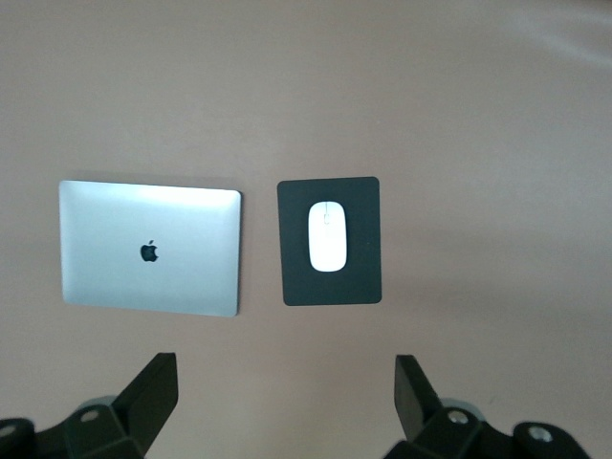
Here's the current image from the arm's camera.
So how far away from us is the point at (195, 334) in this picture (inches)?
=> 25.1
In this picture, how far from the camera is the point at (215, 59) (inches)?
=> 22.9
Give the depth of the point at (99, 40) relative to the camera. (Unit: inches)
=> 23.0
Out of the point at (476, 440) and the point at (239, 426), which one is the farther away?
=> point at (239, 426)
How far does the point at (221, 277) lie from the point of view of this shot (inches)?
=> 24.2
